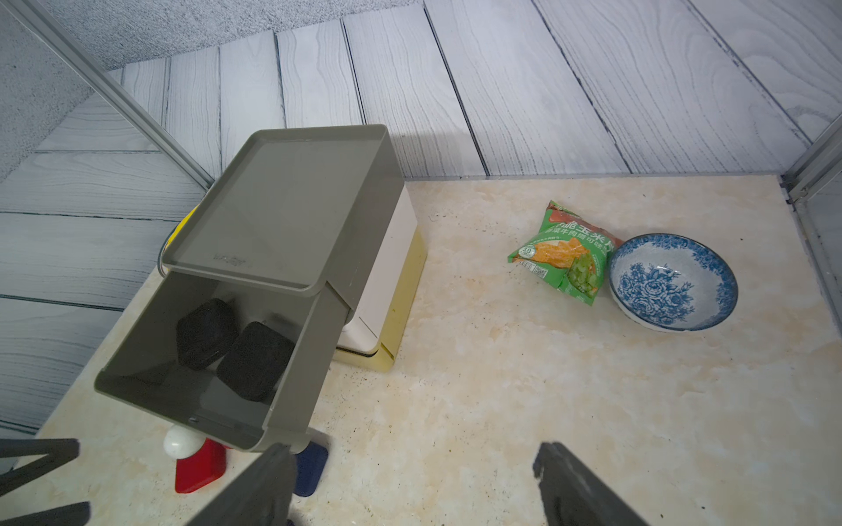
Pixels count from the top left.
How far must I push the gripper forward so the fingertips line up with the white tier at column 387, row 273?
The white tier at column 387, row 273: 26 cm.

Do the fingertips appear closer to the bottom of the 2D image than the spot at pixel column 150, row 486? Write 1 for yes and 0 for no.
0.

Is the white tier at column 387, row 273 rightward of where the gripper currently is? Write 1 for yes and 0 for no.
0

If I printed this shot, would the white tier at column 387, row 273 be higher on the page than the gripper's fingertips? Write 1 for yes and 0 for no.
1.

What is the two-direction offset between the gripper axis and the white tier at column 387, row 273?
It's 4 cm left and 7 cm down.

